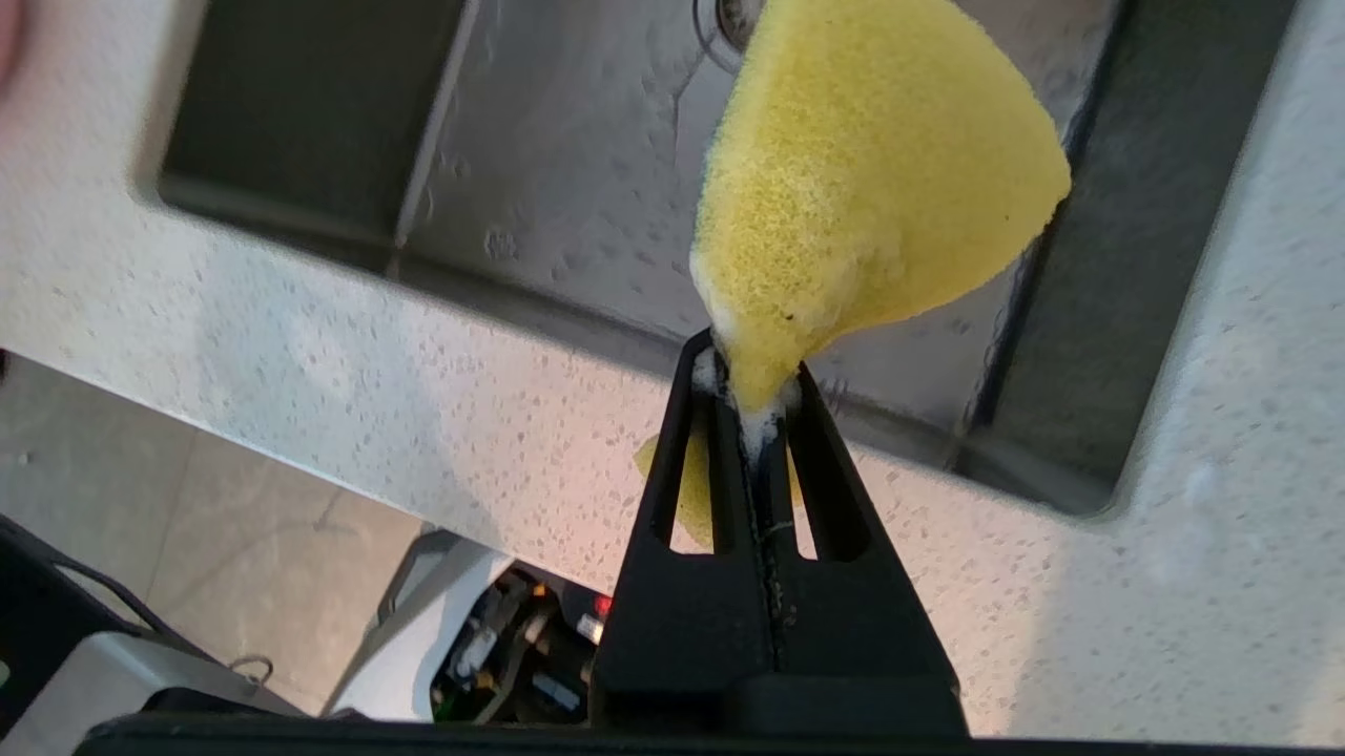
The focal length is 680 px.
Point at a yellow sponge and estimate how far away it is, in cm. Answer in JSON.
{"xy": [889, 169], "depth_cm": 9.3}
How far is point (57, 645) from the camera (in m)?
0.368
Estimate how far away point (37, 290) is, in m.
0.362
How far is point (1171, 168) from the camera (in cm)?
33.1
